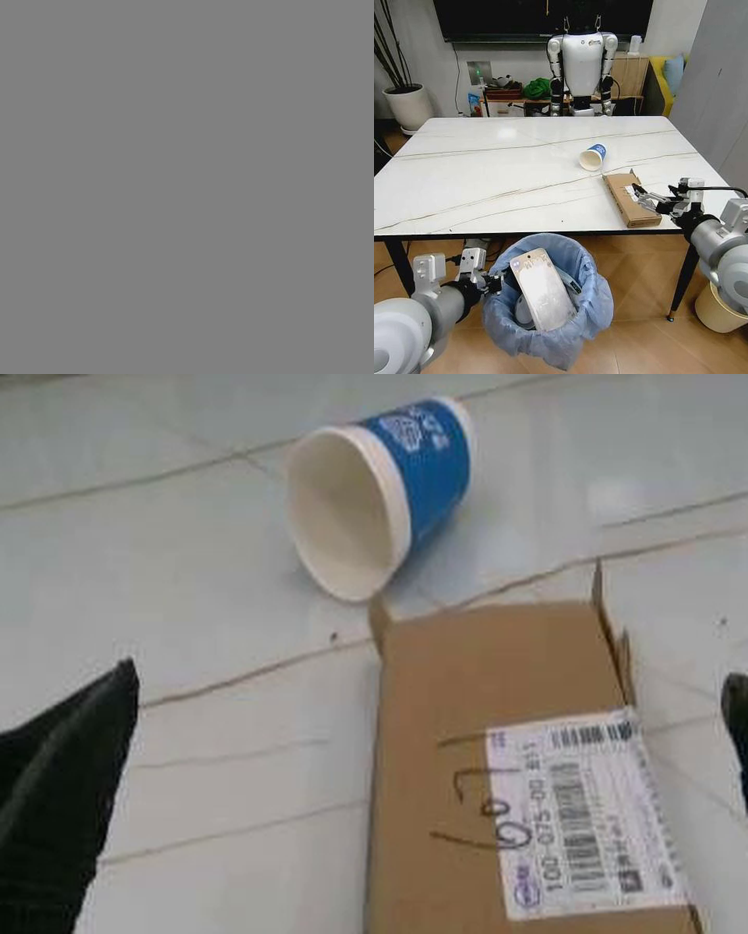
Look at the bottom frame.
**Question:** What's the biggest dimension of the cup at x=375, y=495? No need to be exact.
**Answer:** Approximately 12 centimeters.

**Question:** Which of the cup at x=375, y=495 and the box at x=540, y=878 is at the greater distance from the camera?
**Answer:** The cup, it's more distant.

